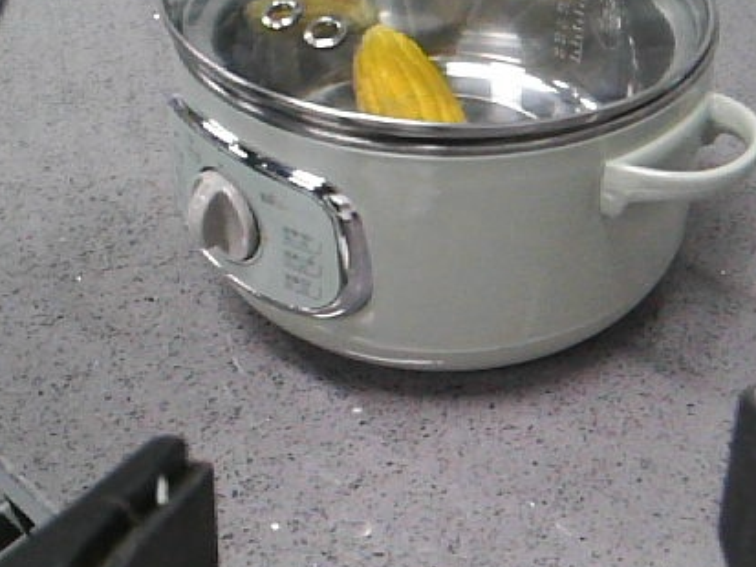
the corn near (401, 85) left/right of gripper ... Left.
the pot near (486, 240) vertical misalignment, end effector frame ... Down 0.05 m.
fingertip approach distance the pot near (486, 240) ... 0.22 m.
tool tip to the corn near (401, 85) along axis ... 0.33 m.
